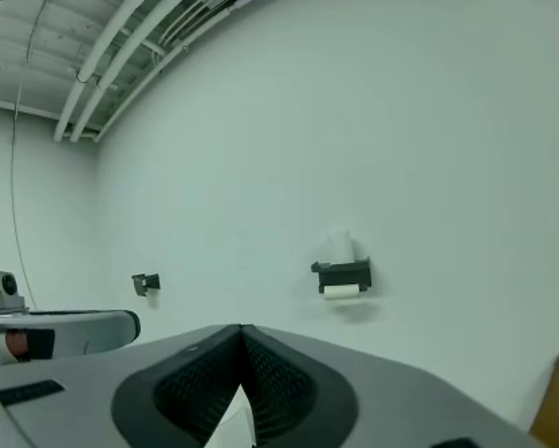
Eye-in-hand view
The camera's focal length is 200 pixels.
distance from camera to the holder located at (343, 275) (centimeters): 67
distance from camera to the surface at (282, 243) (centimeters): 80
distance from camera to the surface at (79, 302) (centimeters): 136
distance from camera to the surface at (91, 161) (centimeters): 174
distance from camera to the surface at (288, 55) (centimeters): 80
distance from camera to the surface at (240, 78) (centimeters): 91
